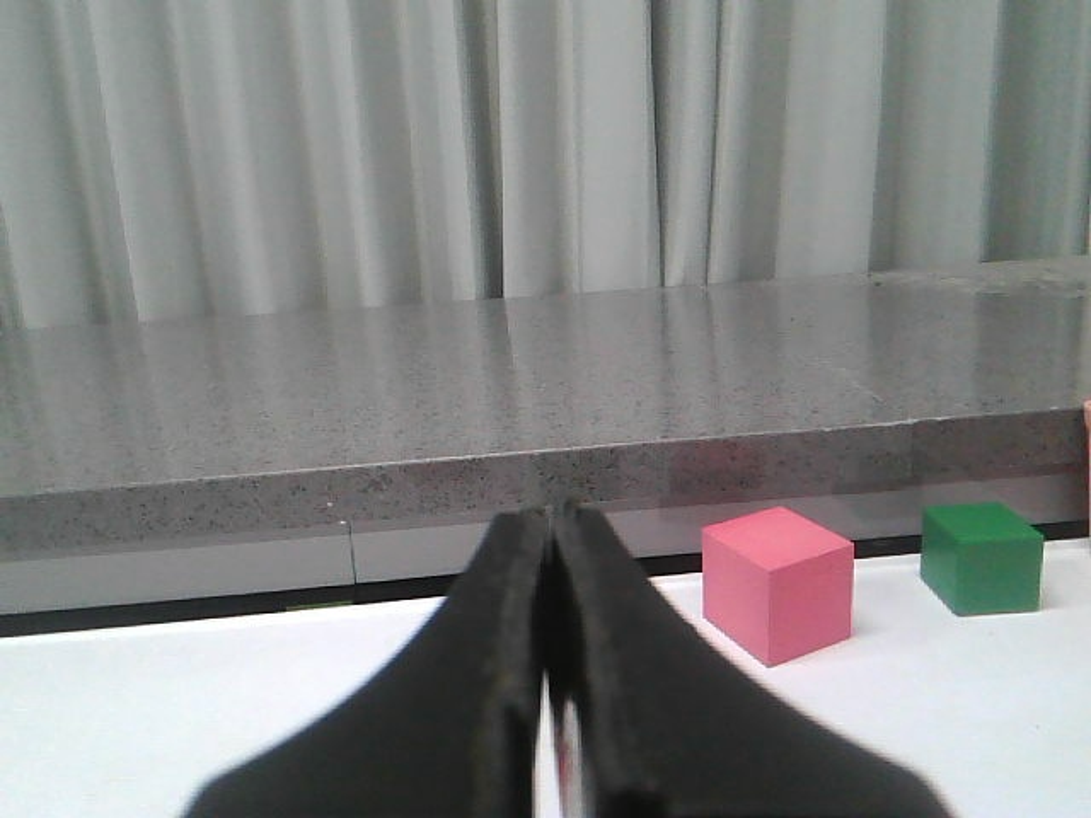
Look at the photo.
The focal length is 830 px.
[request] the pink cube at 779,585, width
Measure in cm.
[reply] 8.4
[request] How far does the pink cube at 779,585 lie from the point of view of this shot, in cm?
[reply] 44.8
